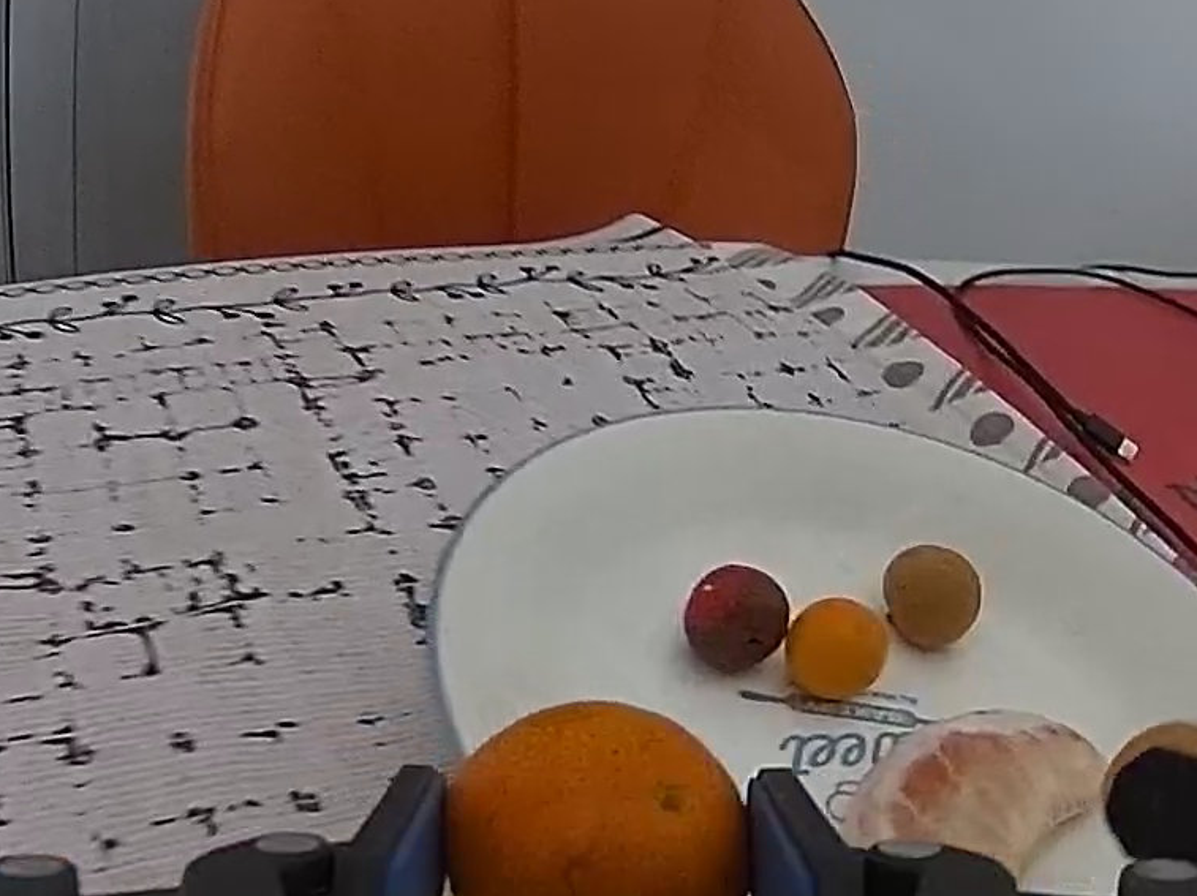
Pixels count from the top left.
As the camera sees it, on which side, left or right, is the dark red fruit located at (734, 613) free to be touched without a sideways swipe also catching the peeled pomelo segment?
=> left
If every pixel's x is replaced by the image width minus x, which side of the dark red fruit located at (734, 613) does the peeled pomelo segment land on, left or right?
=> left
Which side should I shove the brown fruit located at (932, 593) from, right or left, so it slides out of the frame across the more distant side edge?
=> right
